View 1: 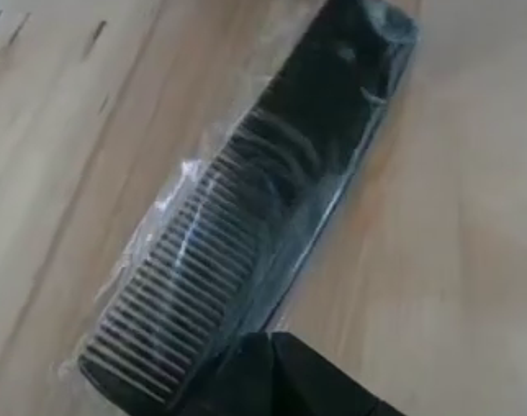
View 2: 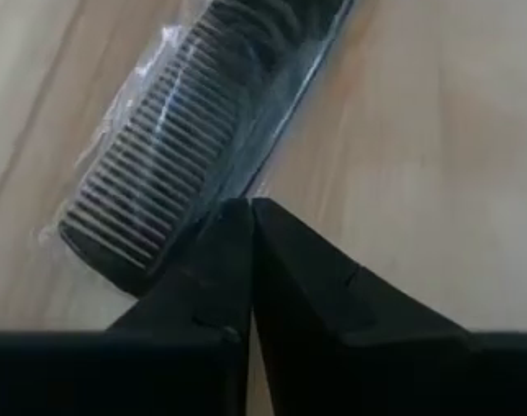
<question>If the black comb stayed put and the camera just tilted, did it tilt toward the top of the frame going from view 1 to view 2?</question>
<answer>No</answer>
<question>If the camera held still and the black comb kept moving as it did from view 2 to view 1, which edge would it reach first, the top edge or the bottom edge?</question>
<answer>The bottom edge</answer>
